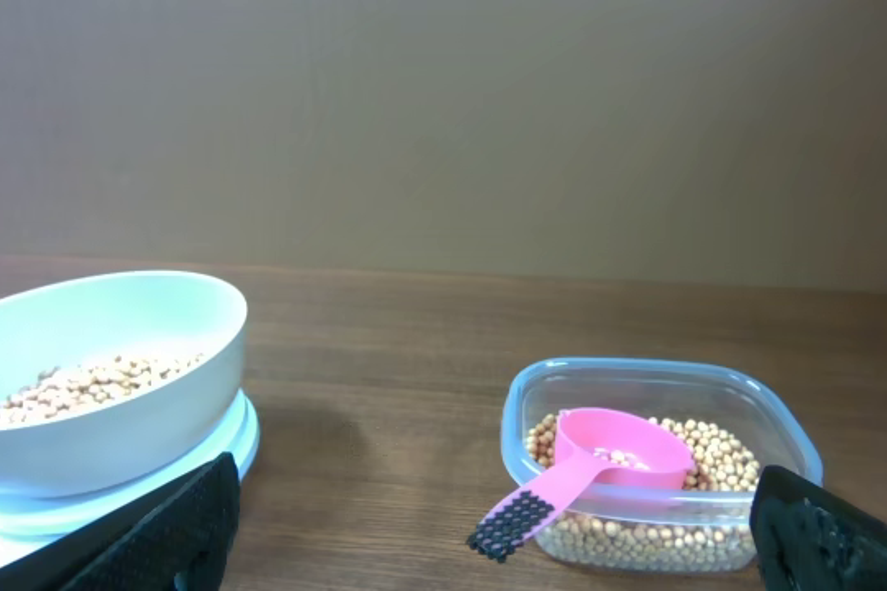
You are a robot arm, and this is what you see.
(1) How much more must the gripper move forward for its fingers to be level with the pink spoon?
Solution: 18.9cm more.
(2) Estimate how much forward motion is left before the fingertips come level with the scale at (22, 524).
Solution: Around 11.6cm forward.
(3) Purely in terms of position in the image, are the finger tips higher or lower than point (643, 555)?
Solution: In the image, the finger tips appear higher than point (643, 555).
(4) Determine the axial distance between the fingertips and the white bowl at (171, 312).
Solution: 26.0cm from the fingertips.
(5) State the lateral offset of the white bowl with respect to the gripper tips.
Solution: About 23.1cm to the left.
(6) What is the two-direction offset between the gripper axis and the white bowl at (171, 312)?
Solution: It's 23.1cm to the left and 9.5cm down in the gripper's frame.
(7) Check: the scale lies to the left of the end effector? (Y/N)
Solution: Y
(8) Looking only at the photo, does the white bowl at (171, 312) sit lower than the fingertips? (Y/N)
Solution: N.
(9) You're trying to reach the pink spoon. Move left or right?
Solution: Right.
